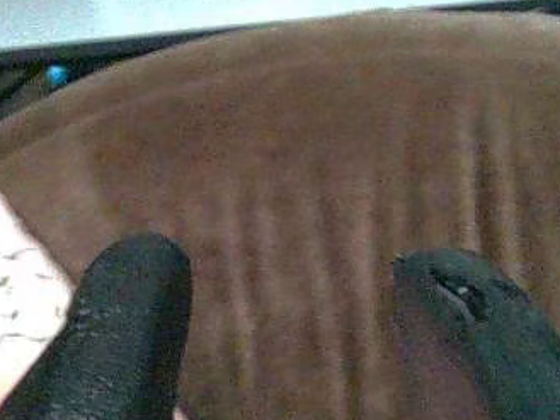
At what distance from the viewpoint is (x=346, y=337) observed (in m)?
0.537

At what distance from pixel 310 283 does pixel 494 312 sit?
1.508 ft

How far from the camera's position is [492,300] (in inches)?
3.11

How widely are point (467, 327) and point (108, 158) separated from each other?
0.499m

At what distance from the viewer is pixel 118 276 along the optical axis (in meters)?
0.081

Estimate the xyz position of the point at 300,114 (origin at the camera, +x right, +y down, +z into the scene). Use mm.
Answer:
(15, -73, 537)

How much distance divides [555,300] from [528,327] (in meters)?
0.454

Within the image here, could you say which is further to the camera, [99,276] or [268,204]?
[268,204]

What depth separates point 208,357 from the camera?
21.70 inches

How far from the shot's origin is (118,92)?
0.570 metres

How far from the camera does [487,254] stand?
1.662 feet

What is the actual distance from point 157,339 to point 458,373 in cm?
3.2

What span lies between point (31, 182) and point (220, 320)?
0.185 m

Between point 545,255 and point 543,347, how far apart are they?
0.451 meters

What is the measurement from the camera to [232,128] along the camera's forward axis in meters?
0.541

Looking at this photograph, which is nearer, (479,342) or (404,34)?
(479,342)

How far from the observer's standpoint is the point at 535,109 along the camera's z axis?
50.2 cm

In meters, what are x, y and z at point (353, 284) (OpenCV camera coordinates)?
(0.055, 0.057, 0.530)

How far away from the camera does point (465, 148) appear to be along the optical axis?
20.13 inches

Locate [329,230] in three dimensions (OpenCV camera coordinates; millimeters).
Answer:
(37, 16, 529)

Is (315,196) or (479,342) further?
(315,196)
